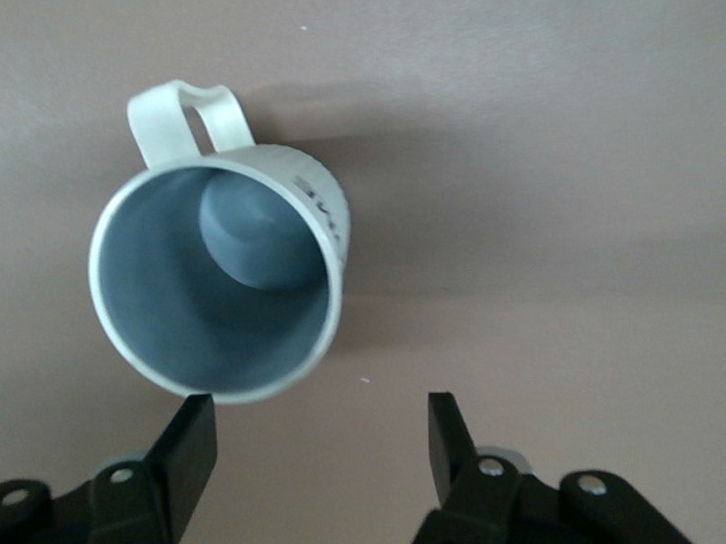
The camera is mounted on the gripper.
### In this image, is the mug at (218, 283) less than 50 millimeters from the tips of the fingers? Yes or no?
no

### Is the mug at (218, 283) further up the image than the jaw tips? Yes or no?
yes

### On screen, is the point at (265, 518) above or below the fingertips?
below

